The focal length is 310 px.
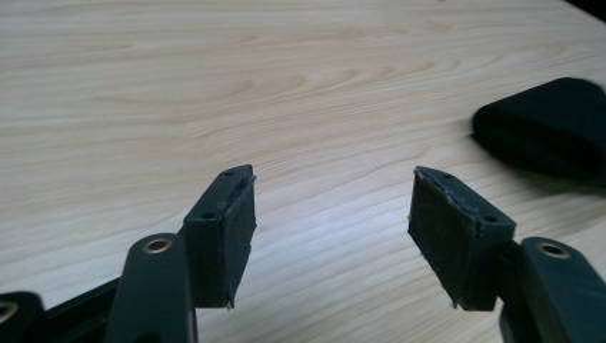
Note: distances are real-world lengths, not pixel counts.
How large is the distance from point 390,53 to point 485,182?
5.94 inches

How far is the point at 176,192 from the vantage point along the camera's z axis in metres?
0.159

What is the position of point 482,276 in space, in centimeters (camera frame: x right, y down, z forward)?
(4.2, 2.4, 7.2)

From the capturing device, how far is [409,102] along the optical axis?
245 millimetres

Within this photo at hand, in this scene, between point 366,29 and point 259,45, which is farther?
point 366,29

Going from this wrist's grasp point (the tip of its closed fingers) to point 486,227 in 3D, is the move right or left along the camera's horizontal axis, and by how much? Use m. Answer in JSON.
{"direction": "right", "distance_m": 0.031}

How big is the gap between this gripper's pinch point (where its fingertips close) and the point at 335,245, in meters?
0.052

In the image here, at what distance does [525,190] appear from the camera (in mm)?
203

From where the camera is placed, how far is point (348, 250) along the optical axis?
0.155 m

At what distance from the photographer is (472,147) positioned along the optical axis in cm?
22.2

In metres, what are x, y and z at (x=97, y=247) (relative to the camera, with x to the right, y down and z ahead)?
(-0.090, 0.033, 0.135)

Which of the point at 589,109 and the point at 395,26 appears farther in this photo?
the point at 395,26

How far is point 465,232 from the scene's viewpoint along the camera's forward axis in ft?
0.242

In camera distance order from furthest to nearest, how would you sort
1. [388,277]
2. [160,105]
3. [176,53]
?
[176,53]
[160,105]
[388,277]

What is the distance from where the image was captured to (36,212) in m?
0.140

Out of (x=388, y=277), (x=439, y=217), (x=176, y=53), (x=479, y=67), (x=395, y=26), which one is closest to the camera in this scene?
(x=439, y=217)

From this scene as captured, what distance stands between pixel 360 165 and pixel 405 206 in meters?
0.036

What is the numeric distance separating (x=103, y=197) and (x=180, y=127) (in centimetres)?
5.9

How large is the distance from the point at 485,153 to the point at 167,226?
21.1 cm

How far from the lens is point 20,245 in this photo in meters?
0.130

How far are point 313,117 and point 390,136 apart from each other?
5.5 cm

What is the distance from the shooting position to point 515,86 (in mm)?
291

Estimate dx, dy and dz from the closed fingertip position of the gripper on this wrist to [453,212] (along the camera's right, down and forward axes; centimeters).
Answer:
(2.9, 0.3, -3.5)

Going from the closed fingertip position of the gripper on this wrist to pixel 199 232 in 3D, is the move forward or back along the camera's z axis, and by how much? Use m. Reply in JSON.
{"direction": "back", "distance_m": 0.043}

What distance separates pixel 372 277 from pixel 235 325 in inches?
2.59

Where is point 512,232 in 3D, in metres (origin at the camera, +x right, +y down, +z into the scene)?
(0.047, 0.013, 0.069)

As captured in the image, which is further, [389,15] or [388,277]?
[389,15]
